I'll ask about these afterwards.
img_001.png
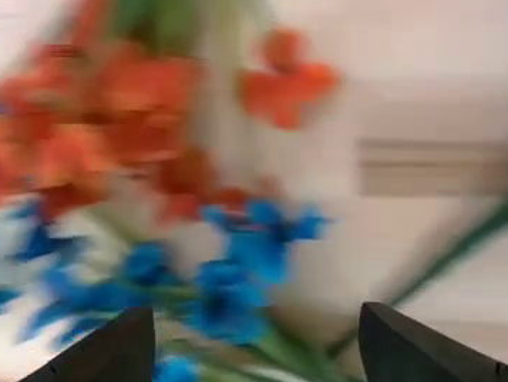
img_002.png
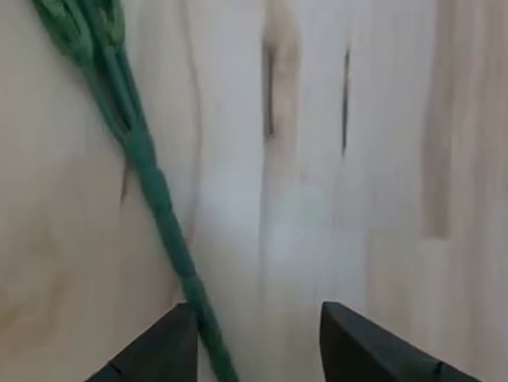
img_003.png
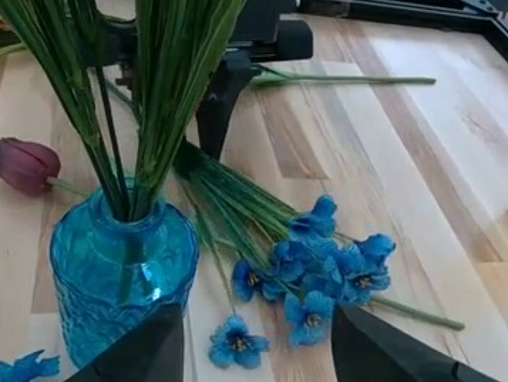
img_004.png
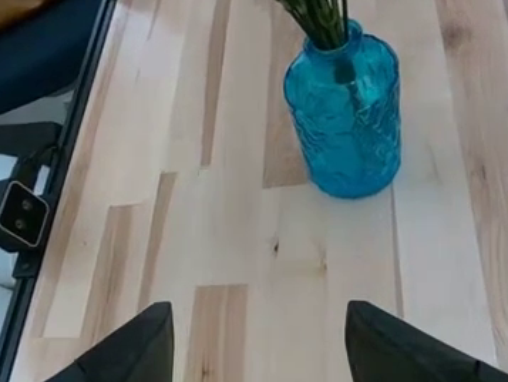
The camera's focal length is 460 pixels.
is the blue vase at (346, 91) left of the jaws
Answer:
nope
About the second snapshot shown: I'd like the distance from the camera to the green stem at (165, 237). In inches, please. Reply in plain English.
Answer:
Its depth is about 4.6 inches.
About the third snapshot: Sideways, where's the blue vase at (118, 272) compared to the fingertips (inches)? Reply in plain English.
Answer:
About 2.0 inches to the left.
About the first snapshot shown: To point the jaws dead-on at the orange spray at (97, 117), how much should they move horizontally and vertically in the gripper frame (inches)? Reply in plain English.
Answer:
Shift 2.4 inches to the left and 1.5 inches up.
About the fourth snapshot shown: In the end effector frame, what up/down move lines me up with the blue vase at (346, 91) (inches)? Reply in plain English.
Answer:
Jog 1.8 inches up.
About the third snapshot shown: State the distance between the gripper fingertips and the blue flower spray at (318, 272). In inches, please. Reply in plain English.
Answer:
Looks like 7.3 inches.
